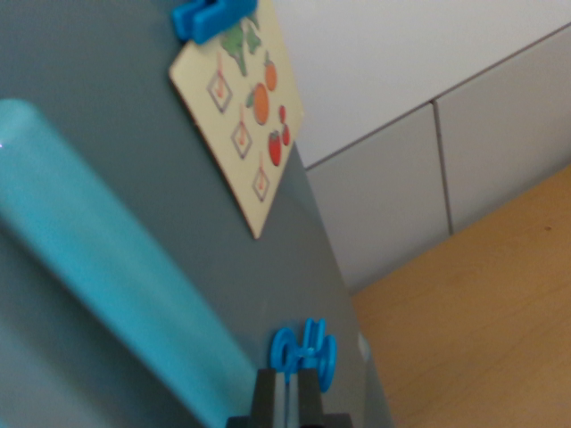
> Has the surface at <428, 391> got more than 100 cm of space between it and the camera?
nope
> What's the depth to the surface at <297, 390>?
~13.6 cm
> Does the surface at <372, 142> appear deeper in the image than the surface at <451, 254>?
nope
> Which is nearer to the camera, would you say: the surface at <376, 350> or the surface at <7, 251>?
the surface at <7, 251>
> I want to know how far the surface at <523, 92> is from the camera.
~54.5 cm
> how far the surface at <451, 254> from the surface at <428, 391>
~16.7 cm
